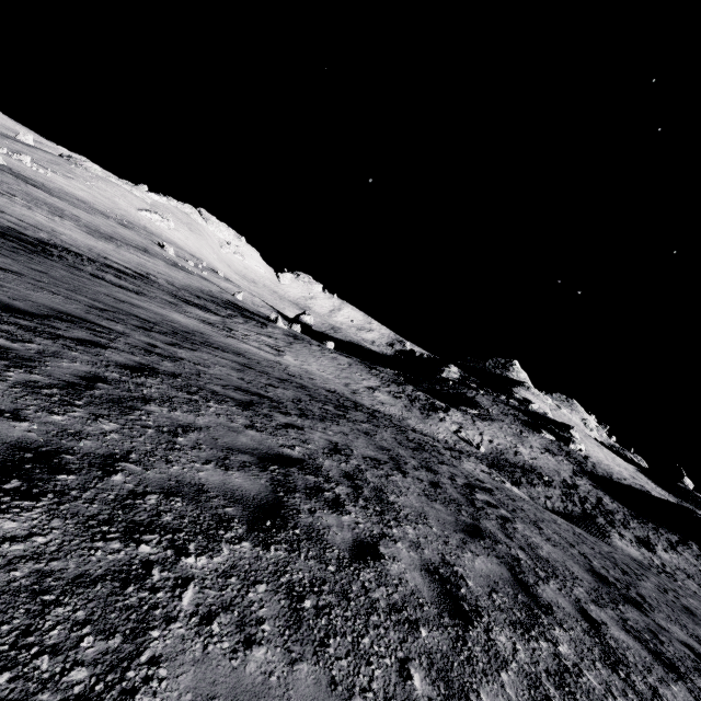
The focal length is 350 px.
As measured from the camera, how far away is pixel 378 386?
3020 cm

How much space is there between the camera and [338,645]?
231 cm

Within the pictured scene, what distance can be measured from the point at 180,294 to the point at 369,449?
76.7ft

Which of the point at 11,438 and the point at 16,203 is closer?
the point at 11,438

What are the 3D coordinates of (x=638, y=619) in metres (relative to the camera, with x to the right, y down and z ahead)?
(5.33, 4.98, 6.49)

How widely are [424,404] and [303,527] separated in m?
28.7

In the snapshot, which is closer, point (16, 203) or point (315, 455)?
point (315, 455)

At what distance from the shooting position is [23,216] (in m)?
22.3

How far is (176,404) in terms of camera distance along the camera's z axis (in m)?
5.34

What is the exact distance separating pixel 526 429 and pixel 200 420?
4642 cm

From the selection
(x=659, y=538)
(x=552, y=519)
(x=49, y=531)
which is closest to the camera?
(x=49, y=531)

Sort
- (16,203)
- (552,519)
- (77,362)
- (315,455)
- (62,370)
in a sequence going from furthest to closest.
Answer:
(16,203) → (552,519) → (315,455) → (77,362) → (62,370)

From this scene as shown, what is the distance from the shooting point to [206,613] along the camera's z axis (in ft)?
6.72

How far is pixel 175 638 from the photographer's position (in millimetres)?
1816

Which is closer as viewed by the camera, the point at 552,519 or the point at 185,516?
the point at 185,516

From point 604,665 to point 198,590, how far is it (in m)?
4.71

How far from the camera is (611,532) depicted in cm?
1917

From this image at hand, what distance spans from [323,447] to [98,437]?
4415 millimetres

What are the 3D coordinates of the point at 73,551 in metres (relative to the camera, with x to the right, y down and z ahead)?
(-1.59, 1.16, 2.02)

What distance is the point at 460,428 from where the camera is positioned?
28984mm

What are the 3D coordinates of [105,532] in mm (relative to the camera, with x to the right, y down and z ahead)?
(-1585, 1181, 2270)

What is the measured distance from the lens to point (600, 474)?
37438 mm

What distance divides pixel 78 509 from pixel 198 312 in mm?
22838
